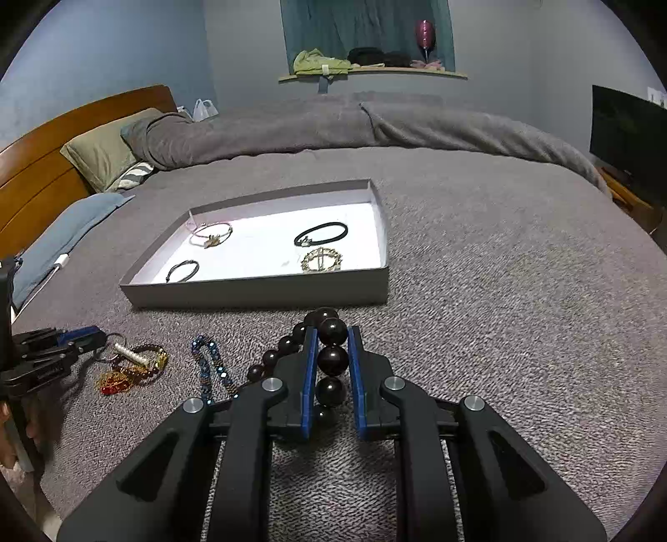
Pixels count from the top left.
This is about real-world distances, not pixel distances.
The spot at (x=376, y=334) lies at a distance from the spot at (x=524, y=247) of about two hundred three millimetres.
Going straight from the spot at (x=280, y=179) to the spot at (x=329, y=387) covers four hundred sixty-nine millimetres.
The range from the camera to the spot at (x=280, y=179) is four hundred ninety-six millimetres.
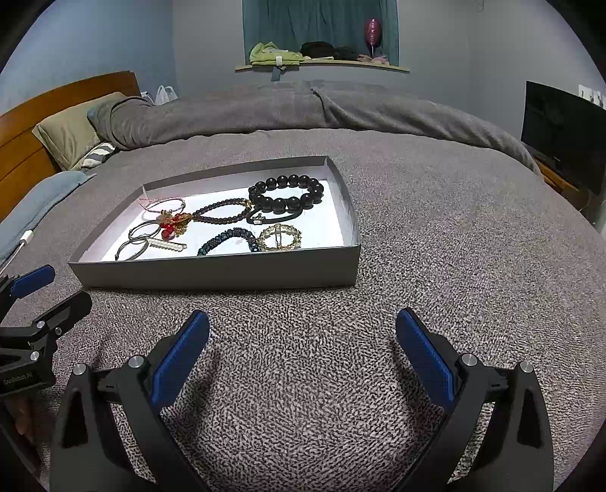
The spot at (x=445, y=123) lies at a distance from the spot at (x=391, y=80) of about one thousand six hundred seventy-one millimetres.
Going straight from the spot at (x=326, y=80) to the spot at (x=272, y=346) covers two thousand two hundred fifty-four millimetres.
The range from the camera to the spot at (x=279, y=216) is two hundred forty-one millimetres.
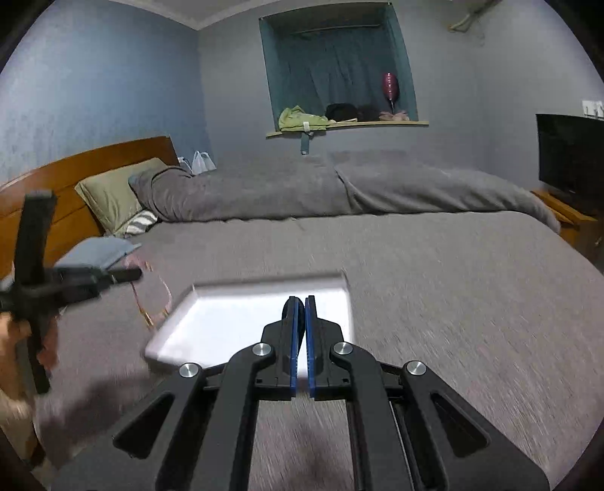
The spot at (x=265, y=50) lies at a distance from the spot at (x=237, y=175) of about one thousand seven hundred fifty-two millimetres.
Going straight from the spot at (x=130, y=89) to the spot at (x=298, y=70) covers one thousand eight hundred ninety-four millimetres.
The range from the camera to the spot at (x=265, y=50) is one thousand seven hundred thirty-seven millimetres.
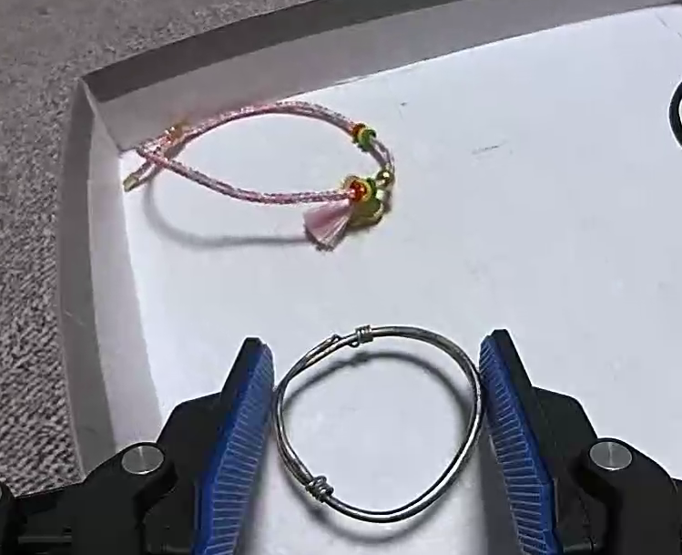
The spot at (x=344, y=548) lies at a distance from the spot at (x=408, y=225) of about ninety-one millimetres.
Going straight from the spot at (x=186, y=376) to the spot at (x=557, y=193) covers one hundred twenty-one millimetres.
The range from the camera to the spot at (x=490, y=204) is one hundred sixty-four millimetres.
